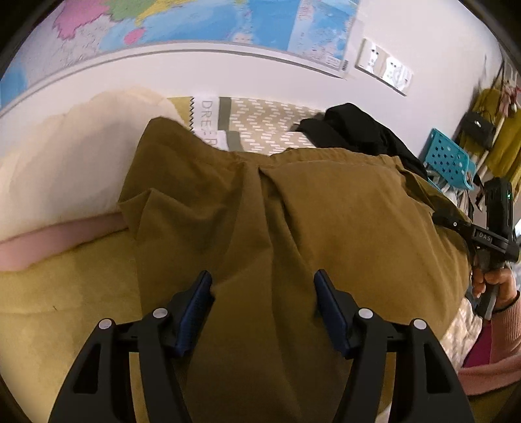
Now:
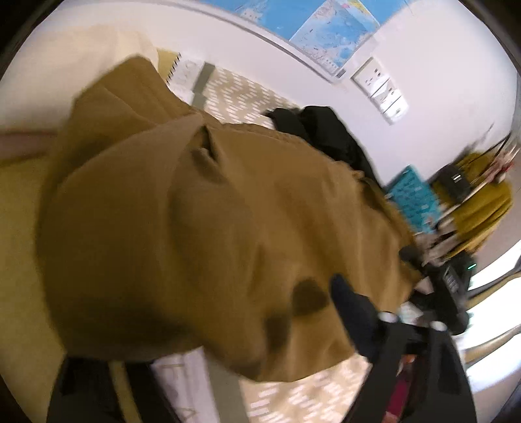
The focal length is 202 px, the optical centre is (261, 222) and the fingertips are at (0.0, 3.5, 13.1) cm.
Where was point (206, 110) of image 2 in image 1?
[246, 148]
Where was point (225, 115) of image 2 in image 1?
[263, 144]
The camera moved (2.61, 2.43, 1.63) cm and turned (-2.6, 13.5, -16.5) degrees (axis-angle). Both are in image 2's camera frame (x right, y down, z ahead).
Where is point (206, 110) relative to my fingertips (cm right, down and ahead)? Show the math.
Same point in image 1: (246, 148)
Lens distortion: too large to triangulate
Depth ≈ 25.1 cm
Right of the camera ≈ -8.0 cm
Down from the camera ≈ -16.2 cm
Offset = (right, down, depth) − fingertips = (-8.0, -16.2, 25.1) − (0.0, 3.5, 13.1) = (-8.0, -19.7, 12.0) cm
Between the fingers? no
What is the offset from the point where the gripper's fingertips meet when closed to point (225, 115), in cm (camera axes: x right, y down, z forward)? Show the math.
Same point in image 1: (263, 144)
Lens distortion: too large to triangulate
Depth ≈ 26.9 cm
Right of the camera ≈ -5.5 cm
Down from the camera ≈ -16.0 cm
Offset = (right, down, depth) − fingertips = (-5.5, -16.0, 26.9) − (0.0, 3.5, 13.1) = (-5.5, -19.5, 13.8) cm
Between the fingers? no
